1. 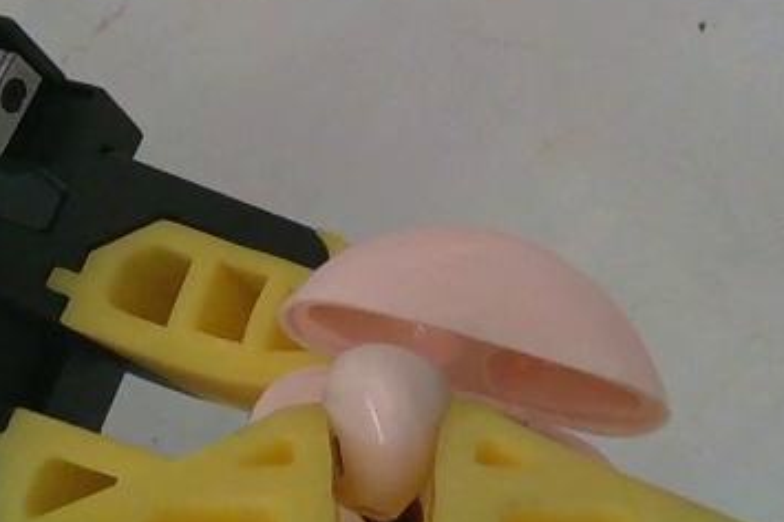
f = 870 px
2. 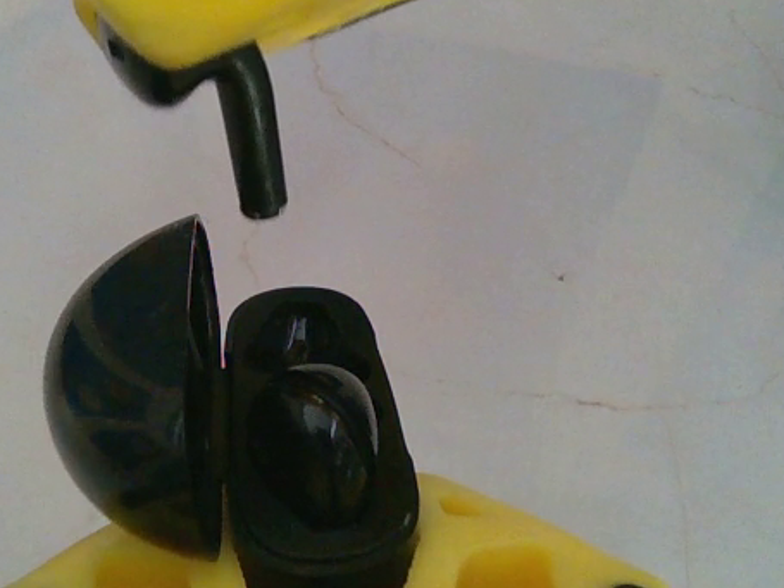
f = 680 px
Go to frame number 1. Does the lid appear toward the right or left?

Right

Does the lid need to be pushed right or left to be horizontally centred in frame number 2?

Right

